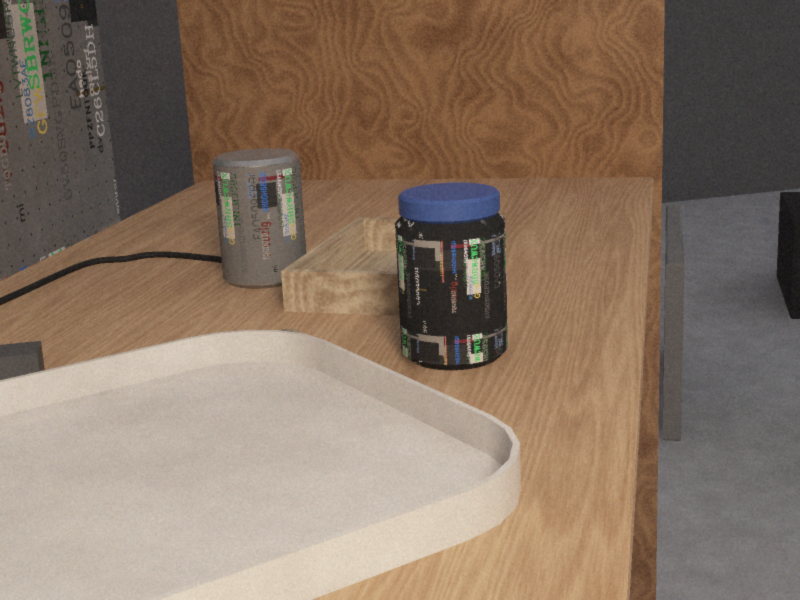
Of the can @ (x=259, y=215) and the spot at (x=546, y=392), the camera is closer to the spot at (x=546, y=392).
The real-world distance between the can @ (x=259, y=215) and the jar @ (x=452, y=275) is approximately 0.277 meters.
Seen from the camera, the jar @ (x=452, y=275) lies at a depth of 0.754 meters.
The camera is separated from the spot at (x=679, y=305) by 2.349 meters.
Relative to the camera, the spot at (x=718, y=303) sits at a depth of 3.357 meters.
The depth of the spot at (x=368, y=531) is 0.515 meters.
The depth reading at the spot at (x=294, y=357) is 0.795 meters.
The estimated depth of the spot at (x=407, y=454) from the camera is 0.642 meters.
